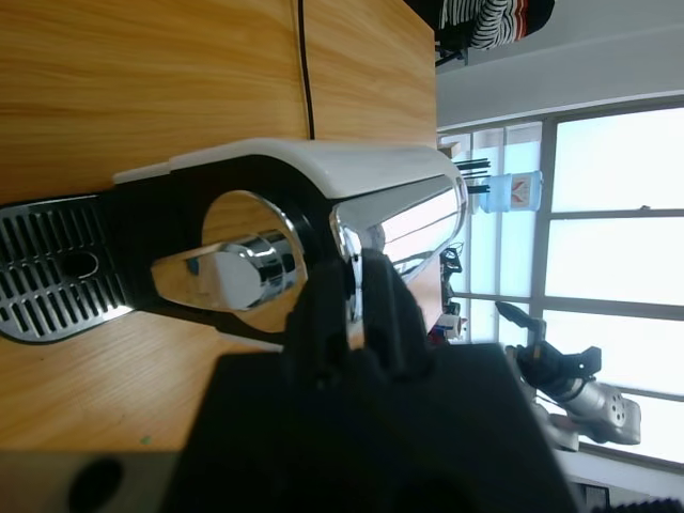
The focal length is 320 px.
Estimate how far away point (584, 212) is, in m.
2.16
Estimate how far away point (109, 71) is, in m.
0.23
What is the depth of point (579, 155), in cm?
209.3
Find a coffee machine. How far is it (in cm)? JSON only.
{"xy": [198, 257], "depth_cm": 12.4}
